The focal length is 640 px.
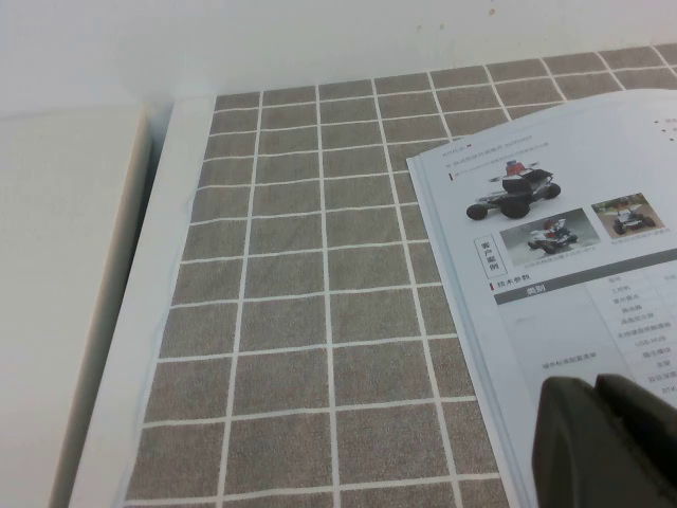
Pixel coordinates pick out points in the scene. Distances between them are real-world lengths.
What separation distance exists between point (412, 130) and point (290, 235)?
0.505 ft

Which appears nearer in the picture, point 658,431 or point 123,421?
point 658,431

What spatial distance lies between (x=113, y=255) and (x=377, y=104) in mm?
256

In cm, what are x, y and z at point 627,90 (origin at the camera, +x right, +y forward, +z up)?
(23.8, 52.1, 13.9)

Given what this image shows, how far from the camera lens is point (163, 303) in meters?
0.39

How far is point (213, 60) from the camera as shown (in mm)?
575

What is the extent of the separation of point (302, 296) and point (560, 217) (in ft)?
0.54

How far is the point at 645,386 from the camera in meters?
0.29

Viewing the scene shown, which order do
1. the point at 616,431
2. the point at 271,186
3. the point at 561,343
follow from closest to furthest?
the point at 616,431 < the point at 561,343 < the point at 271,186

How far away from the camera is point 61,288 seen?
408 mm

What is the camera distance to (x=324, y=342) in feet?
1.13

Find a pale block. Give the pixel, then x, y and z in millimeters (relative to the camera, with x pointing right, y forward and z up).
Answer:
(52,265), at (-187, 428, -2)

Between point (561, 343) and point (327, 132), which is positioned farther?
point (327, 132)

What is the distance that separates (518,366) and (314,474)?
11.3 cm

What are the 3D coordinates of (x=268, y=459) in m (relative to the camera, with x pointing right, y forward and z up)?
(-0.030, 0.295, -0.091)

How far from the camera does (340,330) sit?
1.149 feet

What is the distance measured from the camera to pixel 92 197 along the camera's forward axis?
486 millimetres

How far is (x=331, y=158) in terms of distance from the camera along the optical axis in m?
0.49
